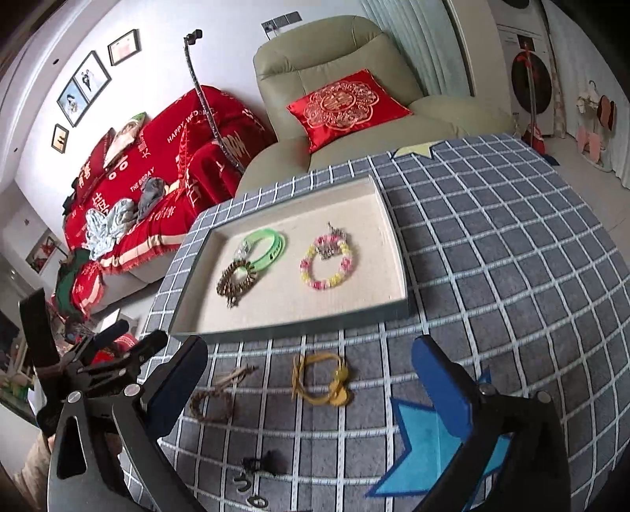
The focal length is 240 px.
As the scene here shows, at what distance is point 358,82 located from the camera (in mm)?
778

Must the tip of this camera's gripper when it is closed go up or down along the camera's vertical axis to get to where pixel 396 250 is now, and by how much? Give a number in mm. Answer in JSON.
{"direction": "up", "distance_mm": 55}

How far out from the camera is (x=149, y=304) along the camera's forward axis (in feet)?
4.864

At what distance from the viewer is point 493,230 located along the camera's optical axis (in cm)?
21.8

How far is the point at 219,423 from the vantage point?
0.678ft

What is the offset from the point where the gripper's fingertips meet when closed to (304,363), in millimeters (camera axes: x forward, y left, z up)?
(88, 5, -53)

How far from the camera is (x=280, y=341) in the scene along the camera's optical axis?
0.247 meters

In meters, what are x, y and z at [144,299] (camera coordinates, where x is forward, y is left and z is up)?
(1.552, 1.267, -0.237)

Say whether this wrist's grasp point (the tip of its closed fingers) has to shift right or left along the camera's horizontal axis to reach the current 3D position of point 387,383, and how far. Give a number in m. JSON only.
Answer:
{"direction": "right", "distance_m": 0.064}

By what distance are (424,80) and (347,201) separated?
1.119 metres

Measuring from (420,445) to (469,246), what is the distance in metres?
0.202

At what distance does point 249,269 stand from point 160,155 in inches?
62.75

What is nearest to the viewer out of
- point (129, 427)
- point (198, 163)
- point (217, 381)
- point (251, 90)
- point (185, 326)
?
point (129, 427)

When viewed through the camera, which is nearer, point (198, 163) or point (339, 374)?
point (339, 374)

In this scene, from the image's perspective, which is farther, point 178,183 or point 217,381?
point 178,183

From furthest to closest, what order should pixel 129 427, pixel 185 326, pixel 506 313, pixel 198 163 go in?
pixel 198 163, pixel 185 326, pixel 506 313, pixel 129 427

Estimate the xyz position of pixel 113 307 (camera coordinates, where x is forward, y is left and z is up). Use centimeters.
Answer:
(166.8, 178.2, -34.6)

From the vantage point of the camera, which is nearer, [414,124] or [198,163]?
[414,124]

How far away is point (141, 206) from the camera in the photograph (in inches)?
50.46

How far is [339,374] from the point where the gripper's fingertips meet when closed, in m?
0.083

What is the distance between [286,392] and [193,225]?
47.1cm

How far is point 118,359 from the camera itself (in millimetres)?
142

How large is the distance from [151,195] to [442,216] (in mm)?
1627

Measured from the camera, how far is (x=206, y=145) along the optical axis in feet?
2.885

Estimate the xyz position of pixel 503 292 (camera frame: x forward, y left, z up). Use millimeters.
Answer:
(174, -186, -22)

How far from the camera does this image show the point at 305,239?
1.082 feet

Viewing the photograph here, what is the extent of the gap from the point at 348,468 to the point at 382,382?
8.0 cm
